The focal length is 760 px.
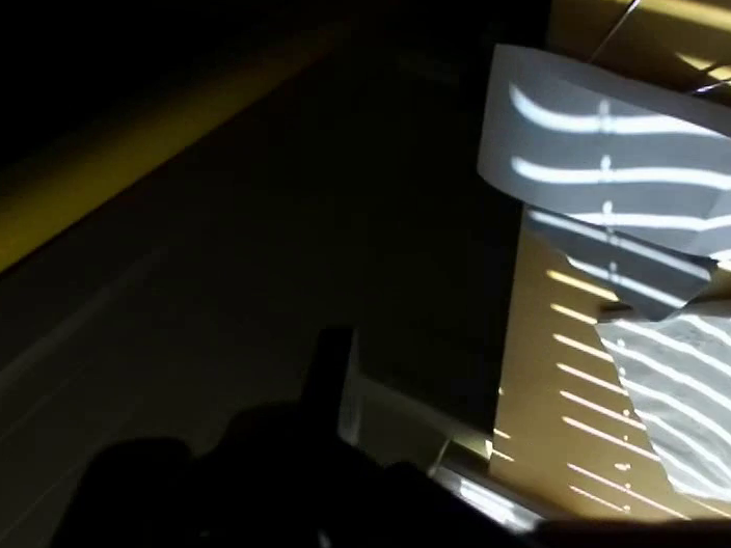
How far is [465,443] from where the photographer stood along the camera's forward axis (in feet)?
2.267

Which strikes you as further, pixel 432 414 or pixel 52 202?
pixel 432 414

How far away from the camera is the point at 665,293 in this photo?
43.0cm

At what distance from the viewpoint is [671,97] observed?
1.210 feet

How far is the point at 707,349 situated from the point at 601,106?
169 mm

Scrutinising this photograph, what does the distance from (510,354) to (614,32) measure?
0.256 meters

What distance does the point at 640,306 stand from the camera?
0.444 metres

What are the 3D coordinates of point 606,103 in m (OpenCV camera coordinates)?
(0.122, -0.087, 0.376)

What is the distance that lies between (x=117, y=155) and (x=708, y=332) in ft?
1.608

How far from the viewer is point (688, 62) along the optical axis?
36.2 cm

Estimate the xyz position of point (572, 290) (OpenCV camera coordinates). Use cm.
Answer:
(13.4, 1.0, 48.4)

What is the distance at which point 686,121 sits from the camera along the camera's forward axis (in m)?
0.365

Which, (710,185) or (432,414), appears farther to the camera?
(432,414)

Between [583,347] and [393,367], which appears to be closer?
[583,347]

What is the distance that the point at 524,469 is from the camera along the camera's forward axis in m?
0.628

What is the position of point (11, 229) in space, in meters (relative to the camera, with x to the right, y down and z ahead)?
(-0.266, -0.034, 0.598)

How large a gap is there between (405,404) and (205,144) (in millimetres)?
368

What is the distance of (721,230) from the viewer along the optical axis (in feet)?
1.282

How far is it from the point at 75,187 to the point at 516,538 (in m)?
0.612

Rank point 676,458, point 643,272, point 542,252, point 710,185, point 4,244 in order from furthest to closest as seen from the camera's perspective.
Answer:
1. point 4,244
2. point 676,458
3. point 542,252
4. point 643,272
5. point 710,185

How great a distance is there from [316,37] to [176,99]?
20.0 cm

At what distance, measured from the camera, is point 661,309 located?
437mm

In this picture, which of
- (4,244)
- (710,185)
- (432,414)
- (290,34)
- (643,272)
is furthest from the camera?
(290,34)
